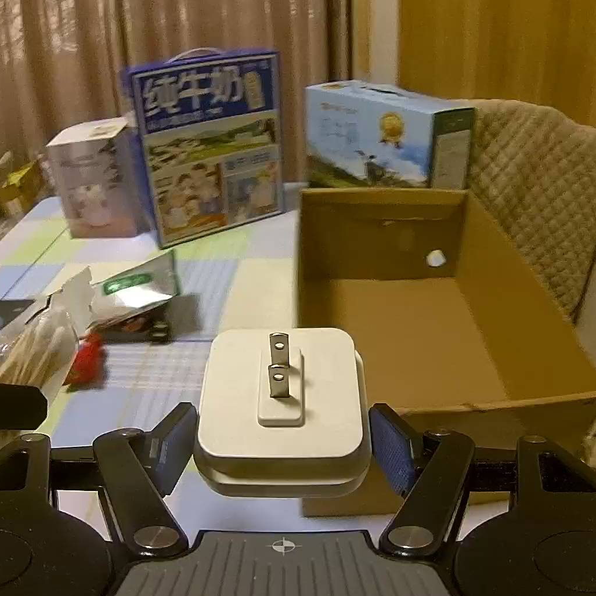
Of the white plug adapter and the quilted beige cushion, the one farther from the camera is the quilted beige cushion.
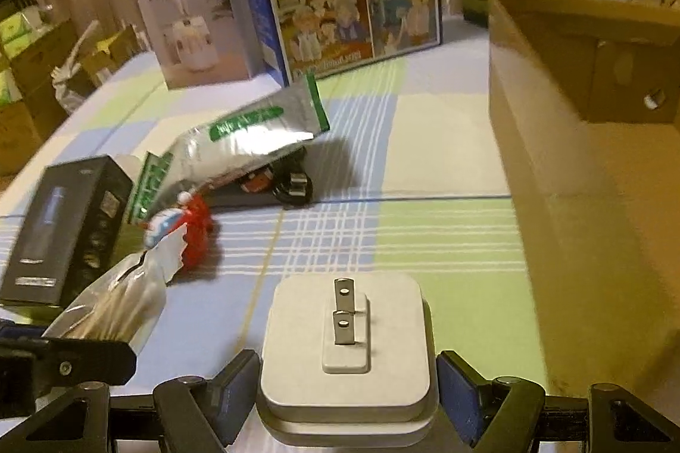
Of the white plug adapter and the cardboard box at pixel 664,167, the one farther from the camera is the cardboard box.
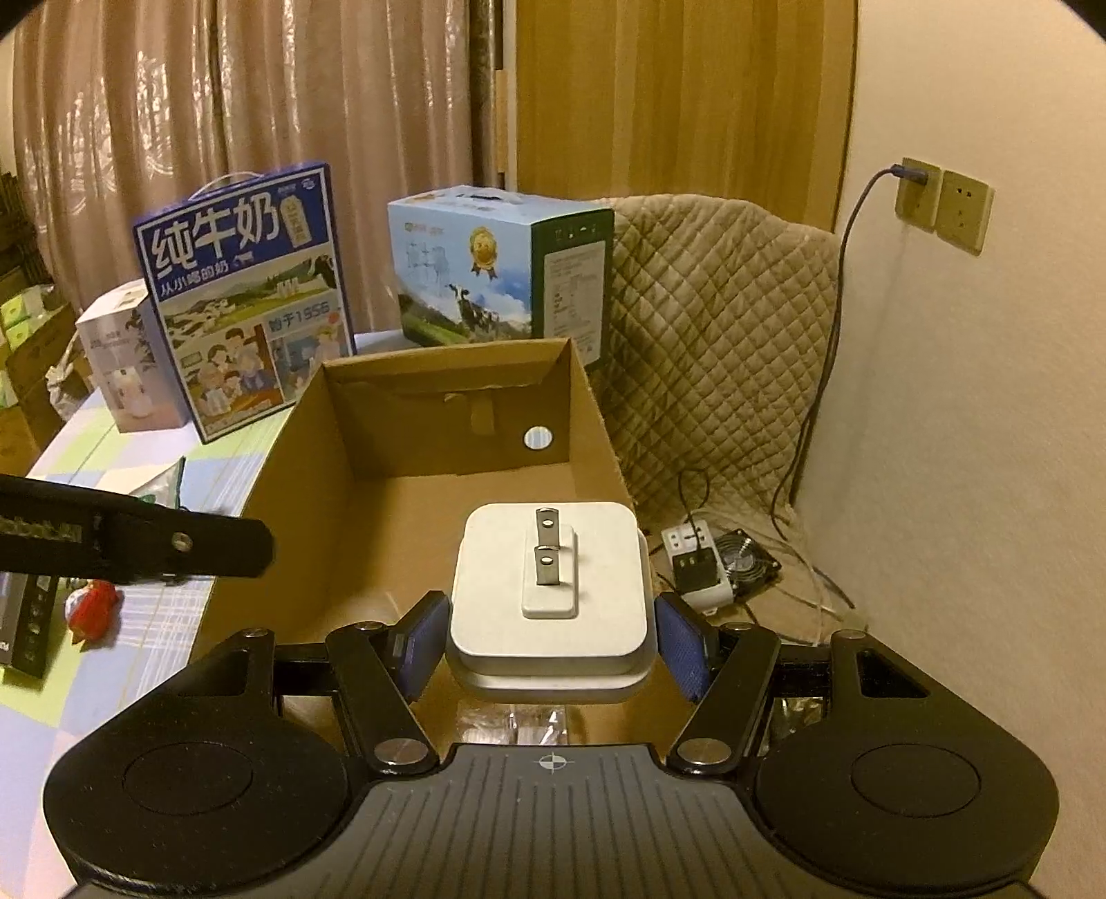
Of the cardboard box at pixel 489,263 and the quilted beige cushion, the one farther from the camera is the quilted beige cushion.
